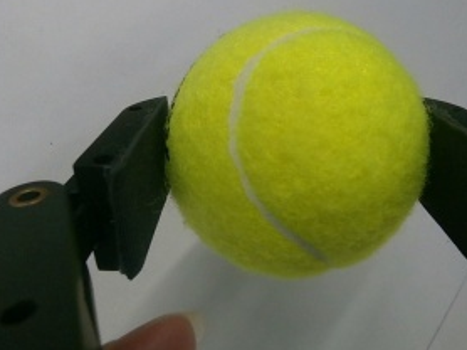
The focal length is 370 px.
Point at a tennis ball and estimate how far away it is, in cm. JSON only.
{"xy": [298, 121], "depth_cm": 7.9}
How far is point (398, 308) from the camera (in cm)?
16.4
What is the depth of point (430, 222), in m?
0.185
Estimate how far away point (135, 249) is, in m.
0.084
